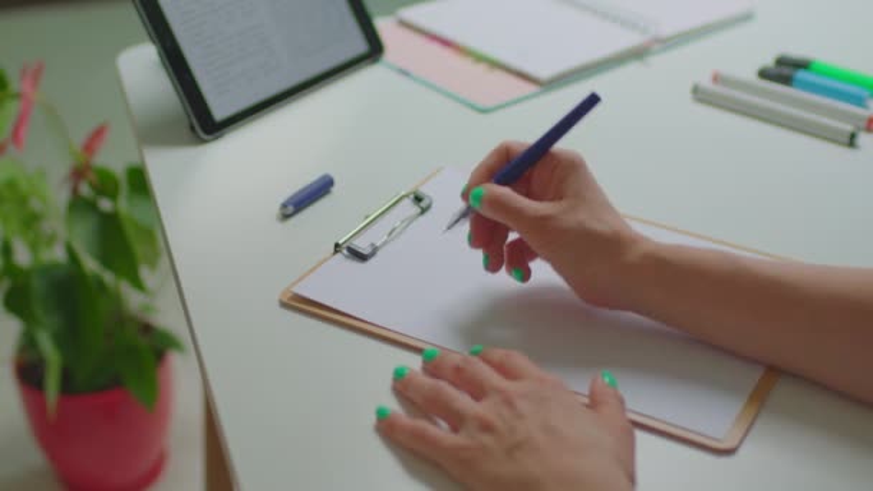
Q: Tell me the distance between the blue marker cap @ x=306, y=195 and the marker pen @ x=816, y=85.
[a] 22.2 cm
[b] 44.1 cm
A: b
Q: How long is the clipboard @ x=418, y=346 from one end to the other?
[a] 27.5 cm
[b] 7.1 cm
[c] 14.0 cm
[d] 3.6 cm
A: a
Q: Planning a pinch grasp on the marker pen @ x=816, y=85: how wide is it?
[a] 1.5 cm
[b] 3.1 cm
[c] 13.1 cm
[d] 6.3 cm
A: a
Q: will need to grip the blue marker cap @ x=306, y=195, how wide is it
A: 1.2 cm
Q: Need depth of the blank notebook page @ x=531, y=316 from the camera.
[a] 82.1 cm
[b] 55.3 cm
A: a
